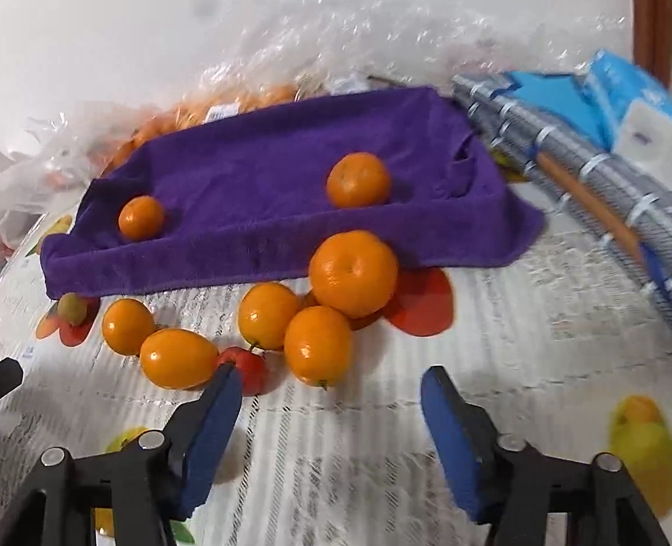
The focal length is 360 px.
How far does the smaller at (141, 218) sit from point (601, 277)? Give it in m. Roughly is fine.
0.33 m.
From the camera's point of view, which is nearer: the smaller at (141, 218) or the fruit-print tablecloth at (325, 466)?
The fruit-print tablecloth.
Straight-line distance, the fruit-print tablecloth at (325, 466) to the oblong orange fruit at (177, 357)? Give it in m. Roughly is fine.
0.09 m.
What's the distance to point (76, 253) from the camera position? Give it in m. Roughly is fine.
0.23 m.
From this vantage point, how far off is the purple towel at (278, 189)? Give it in m. Roughly is fine.
0.28 m.
